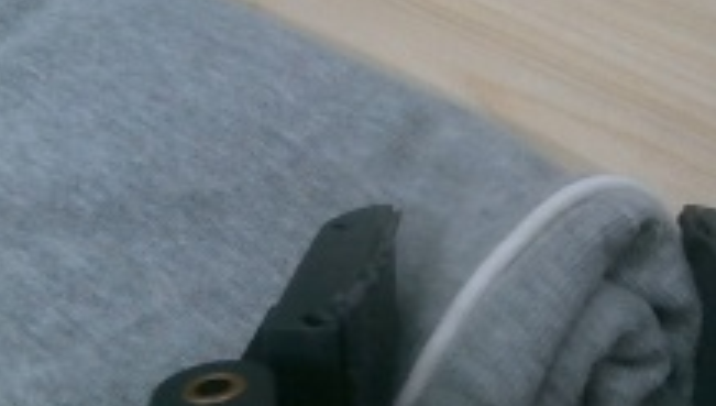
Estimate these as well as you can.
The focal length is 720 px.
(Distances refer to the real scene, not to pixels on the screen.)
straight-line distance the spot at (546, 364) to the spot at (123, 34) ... 12.0 cm
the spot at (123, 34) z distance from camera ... 16.0 cm
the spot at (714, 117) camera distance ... 12.1 cm
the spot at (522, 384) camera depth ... 7.6 cm
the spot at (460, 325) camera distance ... 7.9 cm
